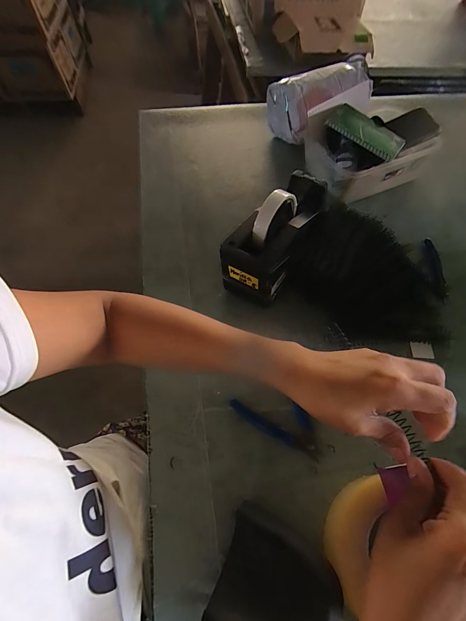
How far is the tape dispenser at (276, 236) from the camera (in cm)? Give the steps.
Edges: (302, 170), (235, 294)
Actual span ≈ 20.7 cm
Apparent span = sqrt((302 - 235)^2 + (294 - 170)^2) = 141 px
Focal length ≈ 310 px
Distance = focal length * actual span / apparent span = 310 * 20.7 / 141 = 45.5 cm
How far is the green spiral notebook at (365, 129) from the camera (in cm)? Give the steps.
Edges: (331, 112), (399, 153)
Actual span ≈ 13.9 cm
Apparent span = sqrt((399 - 331)^2 + (153 - 112)^2) = 79 px
Distance = focal length * actual span / apparent span = 310 * 13.9 / 79 = 54.5 cm
